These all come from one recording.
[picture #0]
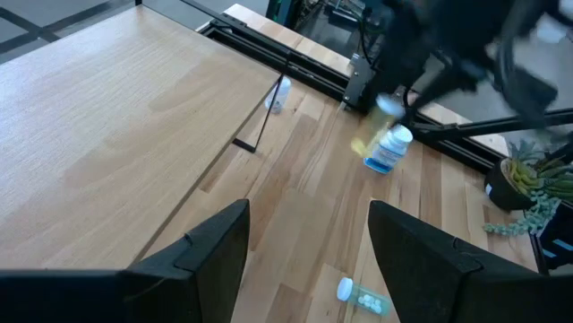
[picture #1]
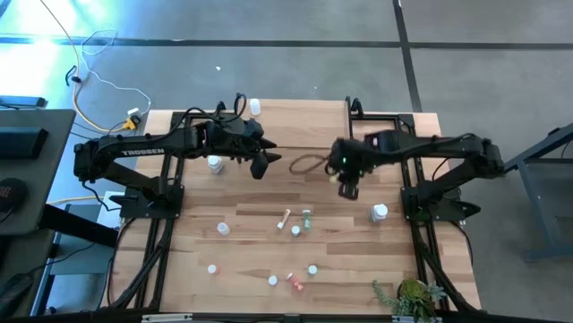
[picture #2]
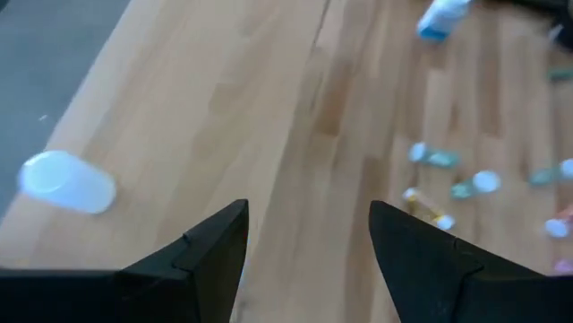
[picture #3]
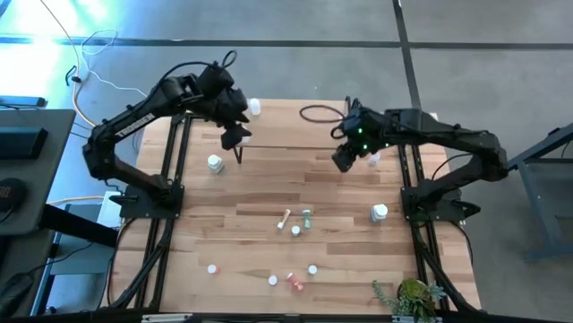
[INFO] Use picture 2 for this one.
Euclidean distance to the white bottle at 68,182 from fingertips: 16.3 cm.
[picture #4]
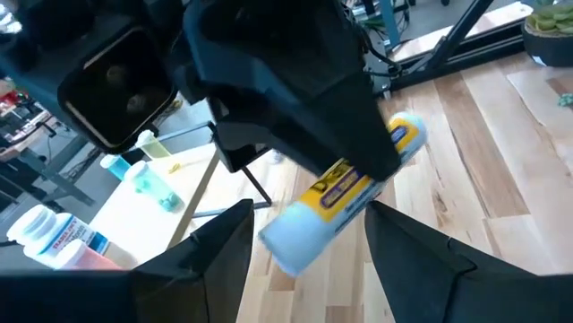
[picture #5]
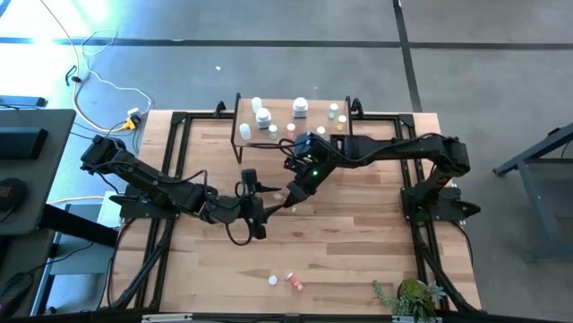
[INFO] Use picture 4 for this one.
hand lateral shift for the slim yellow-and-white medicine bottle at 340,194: Right 0.9 cm.
